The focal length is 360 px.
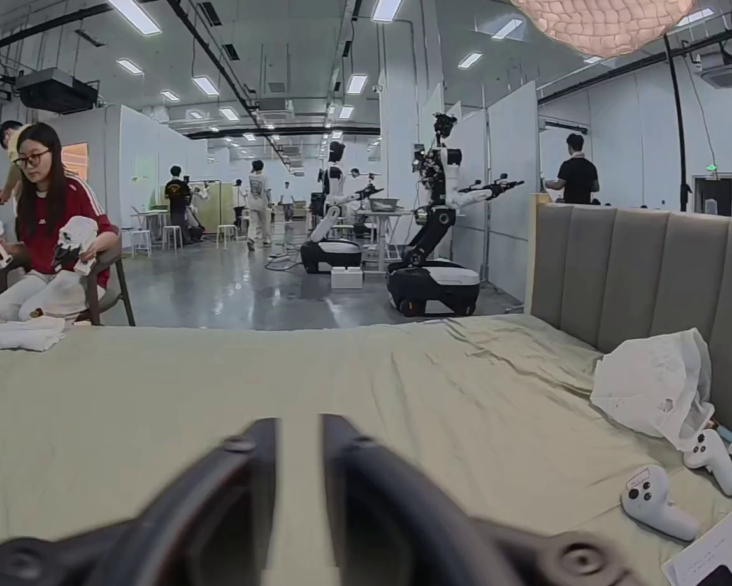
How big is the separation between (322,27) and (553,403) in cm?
732.3

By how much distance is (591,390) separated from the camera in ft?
2.063

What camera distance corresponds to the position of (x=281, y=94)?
7.086 meters

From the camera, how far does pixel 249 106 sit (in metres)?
6.629

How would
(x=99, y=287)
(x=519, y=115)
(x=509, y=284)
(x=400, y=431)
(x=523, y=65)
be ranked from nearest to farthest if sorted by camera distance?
(x=400, y=431) → (x=99, y=287) → (x=519, y=115) → (x=509, y=284) → (x=523, y=65)

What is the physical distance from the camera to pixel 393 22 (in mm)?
5236

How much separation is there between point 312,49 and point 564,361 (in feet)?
25.359

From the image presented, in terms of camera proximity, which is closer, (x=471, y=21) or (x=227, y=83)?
(x=471, y=21)

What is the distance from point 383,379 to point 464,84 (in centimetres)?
756.9

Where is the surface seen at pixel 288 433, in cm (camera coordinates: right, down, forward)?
(-11.6, 22.2, 53.4)

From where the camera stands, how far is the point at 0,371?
1.743ft

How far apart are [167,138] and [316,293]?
5496 millimetres

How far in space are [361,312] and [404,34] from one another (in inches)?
209.74

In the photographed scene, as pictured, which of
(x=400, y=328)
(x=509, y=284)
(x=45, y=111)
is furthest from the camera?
(x=45, y=111)

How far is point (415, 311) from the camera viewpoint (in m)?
2.678

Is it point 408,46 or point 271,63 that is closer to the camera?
point 408,46

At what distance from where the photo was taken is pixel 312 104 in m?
7.103

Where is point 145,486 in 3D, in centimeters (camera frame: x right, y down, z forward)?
(-27.2, 26.1, 36.9)

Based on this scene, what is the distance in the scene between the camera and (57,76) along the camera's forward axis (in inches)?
151.88

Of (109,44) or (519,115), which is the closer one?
(519,115)

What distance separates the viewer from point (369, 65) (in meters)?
6.164

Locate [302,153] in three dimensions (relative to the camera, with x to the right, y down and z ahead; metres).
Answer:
(-1.224, -2.815, 6.861)

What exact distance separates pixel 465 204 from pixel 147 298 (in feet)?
9.936
